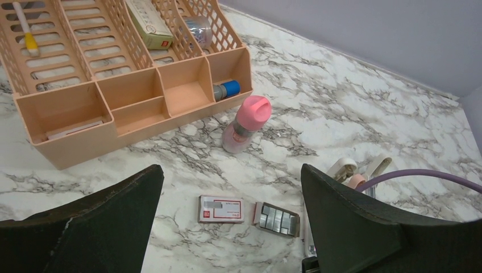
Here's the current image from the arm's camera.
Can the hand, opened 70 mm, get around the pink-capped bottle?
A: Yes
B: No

A: Yes

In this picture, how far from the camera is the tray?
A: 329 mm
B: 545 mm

A: 329 mm

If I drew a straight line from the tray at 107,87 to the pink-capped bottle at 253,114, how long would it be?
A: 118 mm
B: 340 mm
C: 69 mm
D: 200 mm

D: 200 mm

